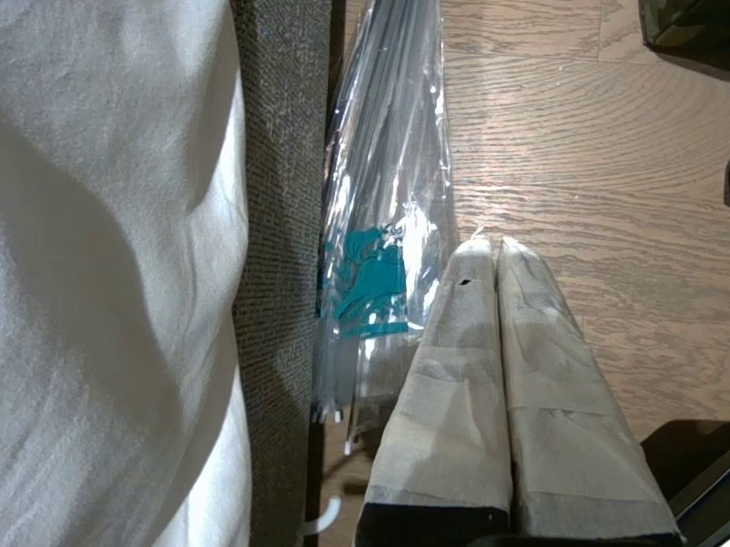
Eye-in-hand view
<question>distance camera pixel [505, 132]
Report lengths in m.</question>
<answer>0.613</answer>
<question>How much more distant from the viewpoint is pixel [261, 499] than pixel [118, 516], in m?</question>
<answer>0.170</answer>
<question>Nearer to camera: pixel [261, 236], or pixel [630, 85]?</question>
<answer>pixel [261, 236]</answer>
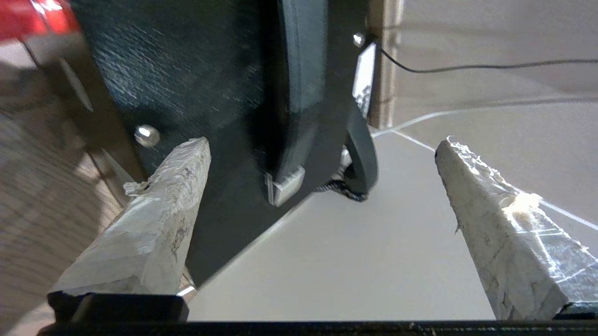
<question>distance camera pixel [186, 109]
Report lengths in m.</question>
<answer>0.132</answer>
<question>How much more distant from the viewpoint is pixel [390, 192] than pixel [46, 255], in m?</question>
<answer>0.245</answer>
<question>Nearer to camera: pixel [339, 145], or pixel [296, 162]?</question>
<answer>pixel [296, 162]</answer>
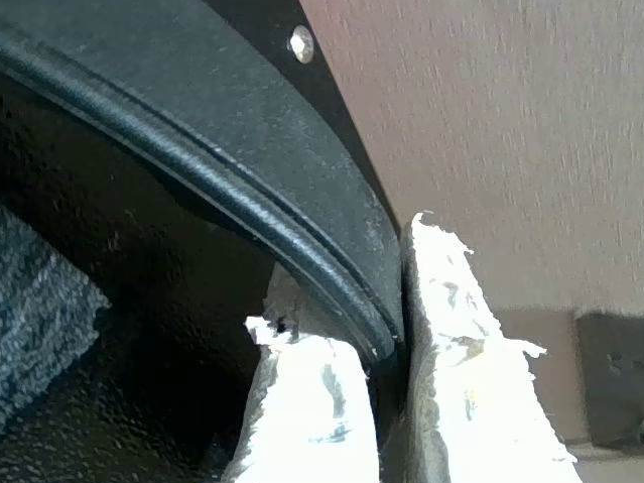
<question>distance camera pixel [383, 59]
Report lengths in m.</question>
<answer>0.368</answer>
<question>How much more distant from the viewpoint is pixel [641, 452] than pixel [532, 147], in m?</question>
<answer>0.156</answer>
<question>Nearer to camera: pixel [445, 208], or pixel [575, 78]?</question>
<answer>pixel [575, 78]</answer>
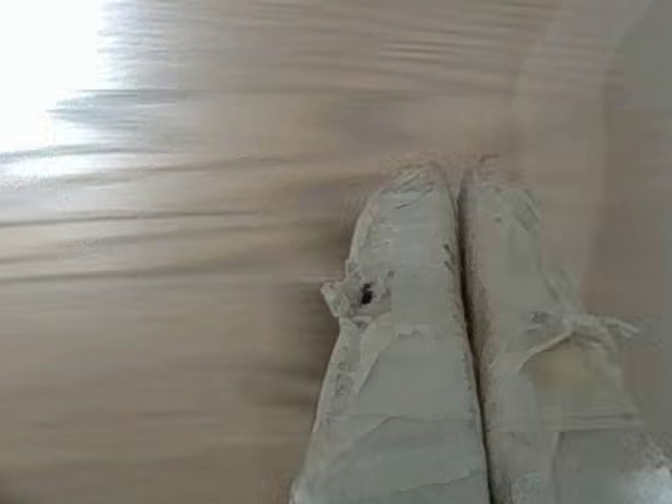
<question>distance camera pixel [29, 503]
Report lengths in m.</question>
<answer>0.589</answer>
